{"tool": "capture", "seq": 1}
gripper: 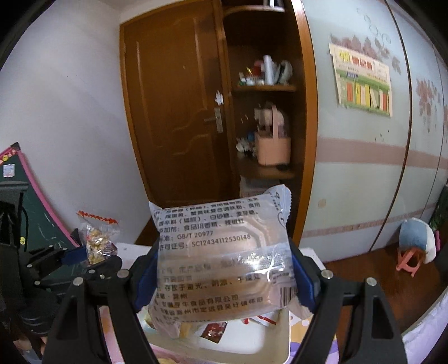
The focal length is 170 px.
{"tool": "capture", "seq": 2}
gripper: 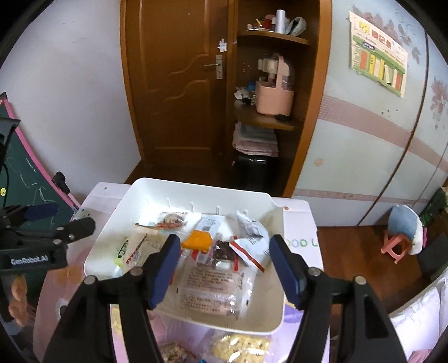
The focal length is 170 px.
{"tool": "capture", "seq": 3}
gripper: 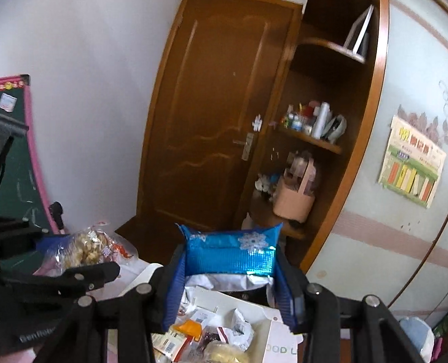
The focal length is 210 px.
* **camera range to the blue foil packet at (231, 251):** 95 mm
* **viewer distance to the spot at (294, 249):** 973 mm
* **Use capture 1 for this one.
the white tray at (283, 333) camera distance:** 208 mm
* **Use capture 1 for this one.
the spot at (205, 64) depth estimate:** 1013 mm
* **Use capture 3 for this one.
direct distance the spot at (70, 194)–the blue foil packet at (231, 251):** 1187 mm
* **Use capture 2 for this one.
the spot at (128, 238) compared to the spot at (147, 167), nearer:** the spot at (128, 238)
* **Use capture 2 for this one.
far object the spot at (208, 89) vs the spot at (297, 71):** the spot at (208, 89)
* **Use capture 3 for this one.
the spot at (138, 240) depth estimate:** 1561 mm
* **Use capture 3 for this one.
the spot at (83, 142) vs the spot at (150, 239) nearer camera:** the spot at (83, 142)
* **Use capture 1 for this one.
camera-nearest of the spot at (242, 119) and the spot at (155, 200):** the spot at (242, 119)
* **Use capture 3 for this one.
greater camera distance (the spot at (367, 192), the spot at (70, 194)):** the spot at (70, 194)
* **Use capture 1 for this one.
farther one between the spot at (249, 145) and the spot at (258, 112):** the spot at (249, 145)
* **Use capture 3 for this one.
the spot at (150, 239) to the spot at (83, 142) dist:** 1009 mm
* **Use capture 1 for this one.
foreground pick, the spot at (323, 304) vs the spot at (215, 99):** the spot at (323, 304)
